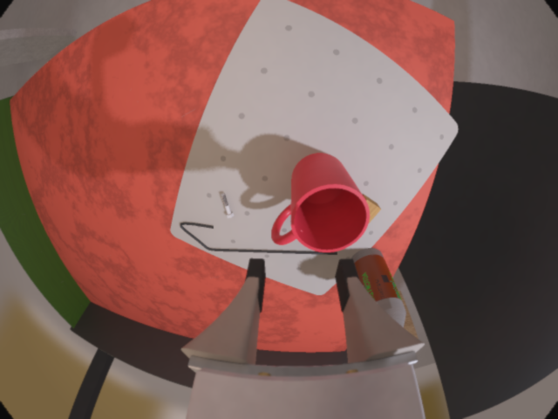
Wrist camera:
The image puts the mug at (324, 209) at a depth of 10 in.
Checking the bolt at (227, 206) against pixel (273, 250), the farther from the camera turns out to be pixel (273, 250).
The camera sees pixel (255, 110) at a depth of 8 in.
Taking depth into account, the mug at (324, 209) and the bolt at (227, 206) are 5 in apart.
Relative to the camera, the bottle at (379, 282) sits at a depth of 9 in.
The distance from the camera to pixel (329, 255) is 12 in.
The depth of pixel (128, 336) is 19 in.
